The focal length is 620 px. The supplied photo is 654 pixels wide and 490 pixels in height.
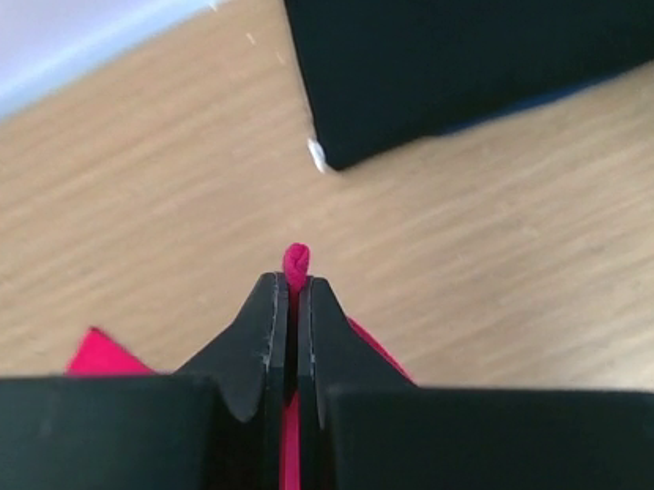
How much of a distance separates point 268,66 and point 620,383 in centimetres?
36.8

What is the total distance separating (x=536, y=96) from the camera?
17.06 inches

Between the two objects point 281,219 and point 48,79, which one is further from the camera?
point 48,79

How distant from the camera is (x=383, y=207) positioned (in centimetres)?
48.0

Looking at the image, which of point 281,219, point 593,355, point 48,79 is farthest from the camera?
point 48,79

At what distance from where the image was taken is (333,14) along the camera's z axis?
0.489m

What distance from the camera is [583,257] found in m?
0.436

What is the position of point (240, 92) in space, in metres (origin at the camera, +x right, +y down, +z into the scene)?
(-0.076, -0.135, 0.536)

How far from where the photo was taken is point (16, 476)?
3.2 cm

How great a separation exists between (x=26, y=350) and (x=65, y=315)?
1.84 inches

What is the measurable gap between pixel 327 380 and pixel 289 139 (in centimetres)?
44.3

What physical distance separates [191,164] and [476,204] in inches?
9.54

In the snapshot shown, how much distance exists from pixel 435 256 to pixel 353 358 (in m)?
0.377

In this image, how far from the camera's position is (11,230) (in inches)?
22.14

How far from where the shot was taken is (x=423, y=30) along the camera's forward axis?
0.456m

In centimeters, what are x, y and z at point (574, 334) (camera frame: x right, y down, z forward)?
(16.8, 6.1, 42.7)

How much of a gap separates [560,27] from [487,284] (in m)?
0.183

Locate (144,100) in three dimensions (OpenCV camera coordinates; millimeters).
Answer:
(-169, -134, 559)

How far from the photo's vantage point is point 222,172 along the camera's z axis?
0.522 m

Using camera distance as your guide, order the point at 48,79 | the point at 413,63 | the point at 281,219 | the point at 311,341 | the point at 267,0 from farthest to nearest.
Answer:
the point at 48,79 > the point at 267,0 > the point at 281,219 > the point at 413,63 > the point at 311,341

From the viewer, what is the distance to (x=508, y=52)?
42.6cm

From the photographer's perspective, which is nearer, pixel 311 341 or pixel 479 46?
pixel 311 341

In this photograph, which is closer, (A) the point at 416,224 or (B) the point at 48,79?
(A) the point at 416,224
